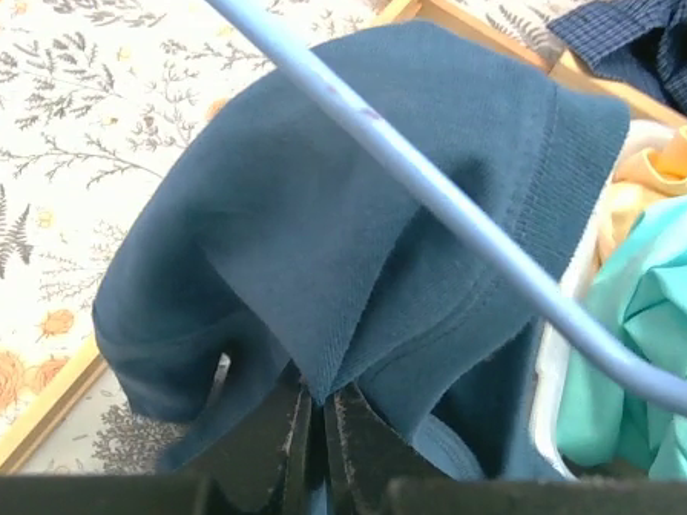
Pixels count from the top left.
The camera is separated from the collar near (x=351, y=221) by 12cm.
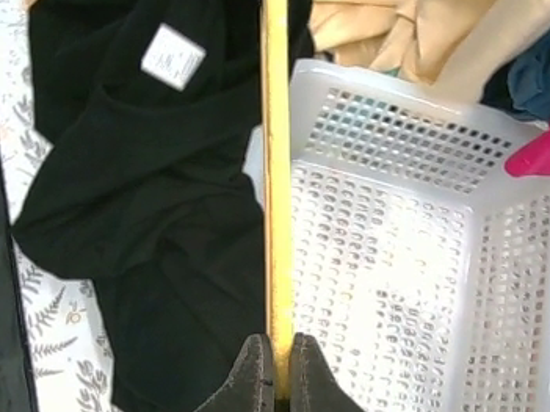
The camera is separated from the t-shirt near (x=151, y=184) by 44cm.
